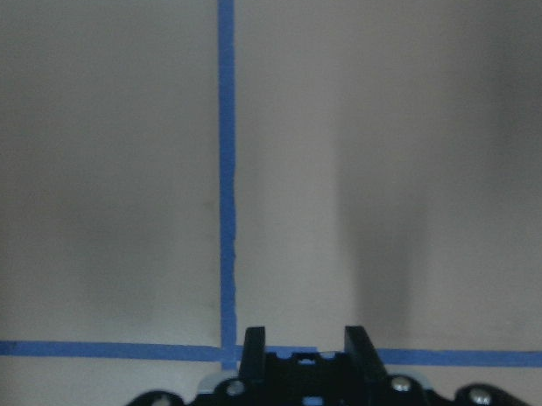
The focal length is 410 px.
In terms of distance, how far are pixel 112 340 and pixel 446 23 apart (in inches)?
10.85

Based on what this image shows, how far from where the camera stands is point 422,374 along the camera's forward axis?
0.24 m

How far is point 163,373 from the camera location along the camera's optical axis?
252 mm

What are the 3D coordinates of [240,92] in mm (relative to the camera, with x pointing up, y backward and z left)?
(65, -241, 18)

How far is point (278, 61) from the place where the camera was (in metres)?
0.24

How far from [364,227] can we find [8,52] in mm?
241

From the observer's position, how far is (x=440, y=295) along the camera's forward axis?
0.24 m

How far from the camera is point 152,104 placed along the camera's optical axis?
244mm

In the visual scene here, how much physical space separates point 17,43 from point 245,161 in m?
0.16

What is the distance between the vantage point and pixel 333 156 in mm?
239

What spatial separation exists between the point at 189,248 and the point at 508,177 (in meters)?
0.19

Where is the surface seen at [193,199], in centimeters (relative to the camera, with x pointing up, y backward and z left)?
(0.2, -24.6, 4.6)

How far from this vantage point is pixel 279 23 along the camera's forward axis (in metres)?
0.24

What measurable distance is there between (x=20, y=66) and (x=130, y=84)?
0.07 metres

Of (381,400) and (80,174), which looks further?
(80,174)

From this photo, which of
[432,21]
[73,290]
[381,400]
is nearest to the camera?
[381,400]

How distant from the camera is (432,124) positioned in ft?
0.77

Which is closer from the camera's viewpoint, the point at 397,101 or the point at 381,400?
the point at 381,400

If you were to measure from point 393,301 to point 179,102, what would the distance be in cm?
17.4

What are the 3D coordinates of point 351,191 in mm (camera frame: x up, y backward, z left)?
(7, -240, -48)

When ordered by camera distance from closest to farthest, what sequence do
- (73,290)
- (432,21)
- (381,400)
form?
(381,400) < (432,21) < (73,290)

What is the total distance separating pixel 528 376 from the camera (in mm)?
238
